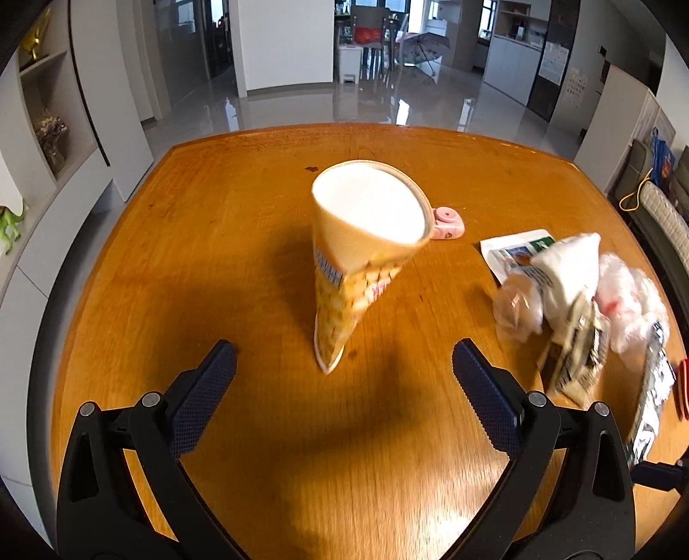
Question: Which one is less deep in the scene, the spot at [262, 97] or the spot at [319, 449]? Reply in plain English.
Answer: Depth-wise, of the spot at [262, 97] and the spot at [319, 449], the nearer is the spot at [319, 449].

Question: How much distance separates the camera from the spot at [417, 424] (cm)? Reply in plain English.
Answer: The distance between the lens and the spot at [417, 424] is 13.4 cm.

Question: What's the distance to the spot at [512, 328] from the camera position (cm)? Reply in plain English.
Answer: The spot at [512, 328] sits 15.0 cm from the camera.

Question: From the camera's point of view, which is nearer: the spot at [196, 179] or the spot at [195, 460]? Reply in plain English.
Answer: Of the spot at [196, 179] and the spot at [195, 460], the shallower in depth is the spot at [195, 460].

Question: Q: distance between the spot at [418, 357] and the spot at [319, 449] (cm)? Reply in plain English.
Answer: Measured point to point, the spot at [418, 357] and the spot at [319, 449] are 8.2 cm apart.

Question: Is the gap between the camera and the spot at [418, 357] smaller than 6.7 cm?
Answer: nope

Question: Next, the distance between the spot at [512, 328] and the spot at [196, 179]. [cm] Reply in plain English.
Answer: The vector from the spot at [512, 328] to the spot at [196, 179] has a length of 34.6 cm.

